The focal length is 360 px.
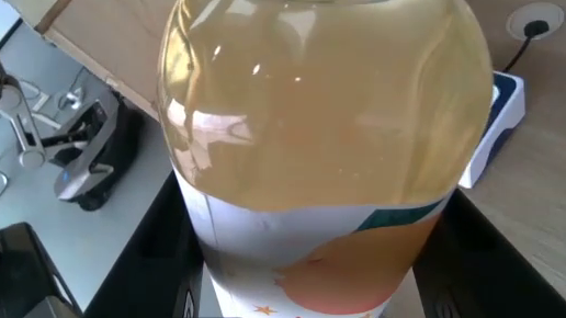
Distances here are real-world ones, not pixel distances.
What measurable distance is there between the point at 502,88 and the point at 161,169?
1.644 m

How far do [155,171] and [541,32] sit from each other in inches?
65.99

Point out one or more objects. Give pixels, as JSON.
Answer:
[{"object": "bottle", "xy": [324, 144]}]

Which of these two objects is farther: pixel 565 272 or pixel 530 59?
pixel 530 59

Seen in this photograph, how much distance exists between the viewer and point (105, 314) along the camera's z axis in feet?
0.238

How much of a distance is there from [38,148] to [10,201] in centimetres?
101.6

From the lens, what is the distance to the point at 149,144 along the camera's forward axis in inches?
75.89

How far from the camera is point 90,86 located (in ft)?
8.084

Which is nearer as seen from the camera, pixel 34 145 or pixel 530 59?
pixel 530 59

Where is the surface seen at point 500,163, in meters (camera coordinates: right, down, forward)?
(0.237, 0.005, 0.399)

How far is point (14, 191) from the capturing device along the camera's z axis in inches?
93.70

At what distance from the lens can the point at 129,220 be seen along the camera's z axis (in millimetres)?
1706

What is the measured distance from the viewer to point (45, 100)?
8.764ft

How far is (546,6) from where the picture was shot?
17.94 inches

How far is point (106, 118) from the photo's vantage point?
182.6 cm

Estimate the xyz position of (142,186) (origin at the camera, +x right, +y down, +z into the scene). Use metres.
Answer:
(-0.714, 0.142, 1.785)

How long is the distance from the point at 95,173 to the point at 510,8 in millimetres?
1769
